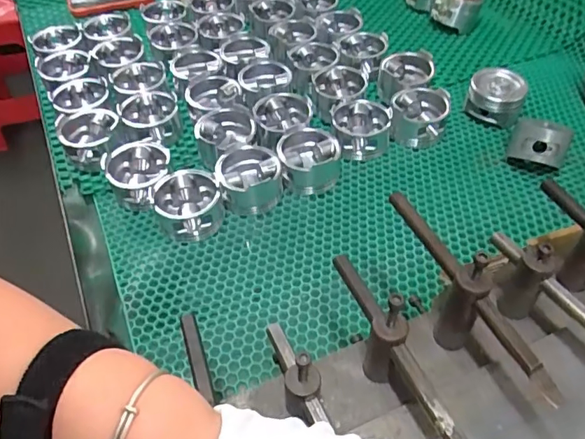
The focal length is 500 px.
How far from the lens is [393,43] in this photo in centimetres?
88.8

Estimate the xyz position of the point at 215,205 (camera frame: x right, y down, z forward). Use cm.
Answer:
(-9.4, -1.8, 60.5)

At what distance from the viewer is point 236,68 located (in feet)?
2.493

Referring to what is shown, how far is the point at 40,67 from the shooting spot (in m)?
0.765

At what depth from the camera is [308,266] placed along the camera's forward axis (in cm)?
56.2

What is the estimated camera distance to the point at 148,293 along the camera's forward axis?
21.13 inches

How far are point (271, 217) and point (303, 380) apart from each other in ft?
1.048

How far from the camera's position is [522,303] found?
1.207ft

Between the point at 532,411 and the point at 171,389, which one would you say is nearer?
the point at 171,389

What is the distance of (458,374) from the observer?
34.6 cm

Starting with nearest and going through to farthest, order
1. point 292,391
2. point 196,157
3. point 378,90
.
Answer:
1. point 292,391
2. point 196,157
3. point 378,90

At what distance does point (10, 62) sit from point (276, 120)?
1.444 metres

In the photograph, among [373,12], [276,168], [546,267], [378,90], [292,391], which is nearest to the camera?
[292,391]

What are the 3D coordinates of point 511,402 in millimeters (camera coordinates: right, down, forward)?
(147, 123, 331)

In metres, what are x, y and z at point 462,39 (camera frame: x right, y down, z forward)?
(0.310, -0.329, 0.905)

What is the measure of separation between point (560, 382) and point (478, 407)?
6.4 cm

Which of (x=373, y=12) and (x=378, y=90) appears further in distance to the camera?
(x=373, y=12)

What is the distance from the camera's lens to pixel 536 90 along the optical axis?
2.626 ft

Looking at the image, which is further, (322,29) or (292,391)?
(322,29)

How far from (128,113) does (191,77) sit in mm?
107

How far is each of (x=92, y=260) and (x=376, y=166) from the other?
0.379 meters

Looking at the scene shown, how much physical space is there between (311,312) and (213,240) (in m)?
0.151

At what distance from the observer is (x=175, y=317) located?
52.4 cm
